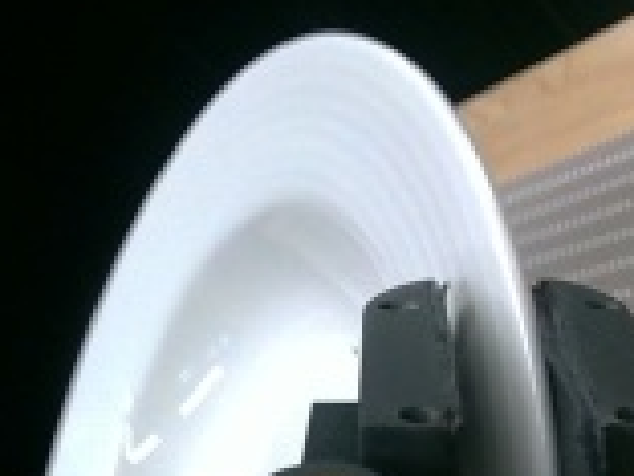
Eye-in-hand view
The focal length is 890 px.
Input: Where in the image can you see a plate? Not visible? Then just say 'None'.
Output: <270, 368>
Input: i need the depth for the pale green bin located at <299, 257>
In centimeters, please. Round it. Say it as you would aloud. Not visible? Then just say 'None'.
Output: None
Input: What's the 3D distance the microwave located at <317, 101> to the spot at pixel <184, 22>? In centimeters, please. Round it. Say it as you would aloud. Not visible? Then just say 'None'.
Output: None
